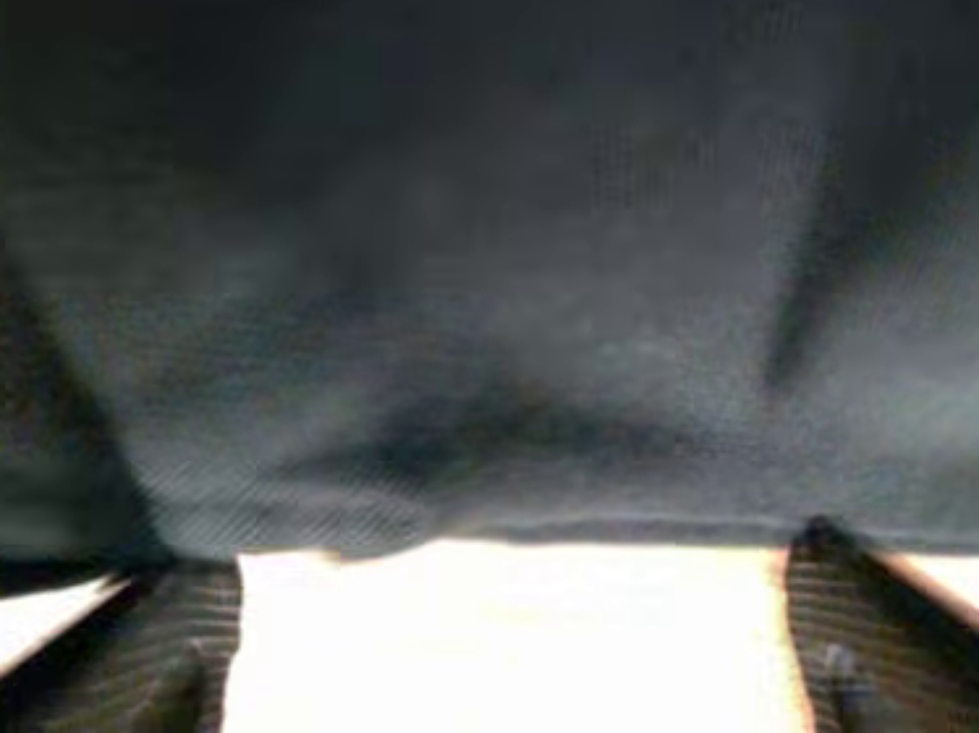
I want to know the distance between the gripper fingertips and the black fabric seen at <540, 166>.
4.8 cm

